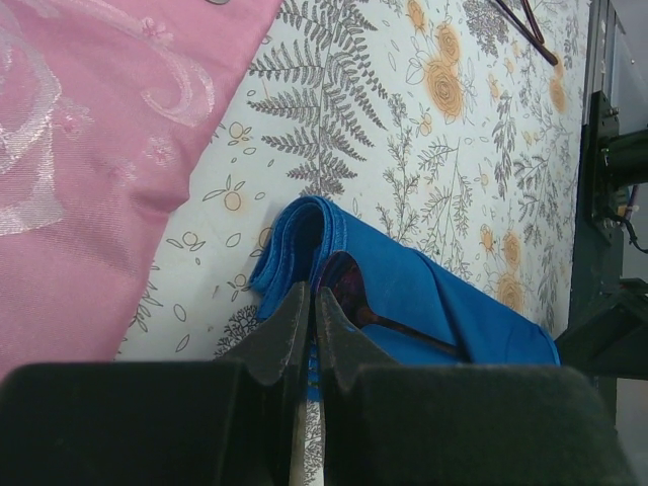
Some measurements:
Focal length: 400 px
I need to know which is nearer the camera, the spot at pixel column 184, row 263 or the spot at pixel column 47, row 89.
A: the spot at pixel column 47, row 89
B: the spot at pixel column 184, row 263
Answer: A
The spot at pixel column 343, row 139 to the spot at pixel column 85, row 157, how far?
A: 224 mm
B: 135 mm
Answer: B
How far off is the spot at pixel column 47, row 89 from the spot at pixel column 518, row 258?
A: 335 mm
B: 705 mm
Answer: A
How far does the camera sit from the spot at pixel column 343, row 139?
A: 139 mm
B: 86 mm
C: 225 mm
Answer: C
